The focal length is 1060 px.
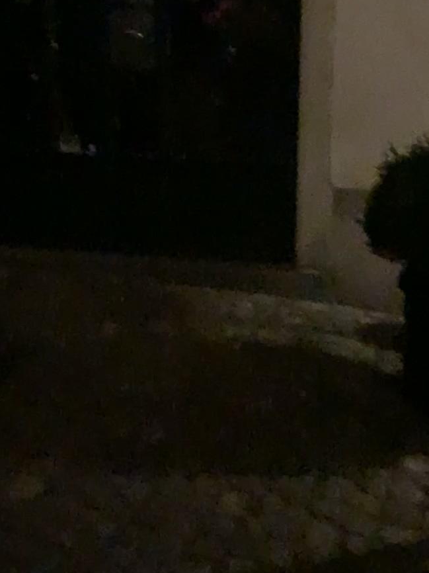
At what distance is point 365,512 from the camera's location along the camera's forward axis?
2.96 metres

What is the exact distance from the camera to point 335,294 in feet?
15.5

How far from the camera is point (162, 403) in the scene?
3.63 m

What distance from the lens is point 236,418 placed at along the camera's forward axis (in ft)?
11.6

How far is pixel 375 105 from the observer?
14.6 ft

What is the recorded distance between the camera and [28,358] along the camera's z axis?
398 centimetres

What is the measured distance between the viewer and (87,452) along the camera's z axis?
3253 millimetres
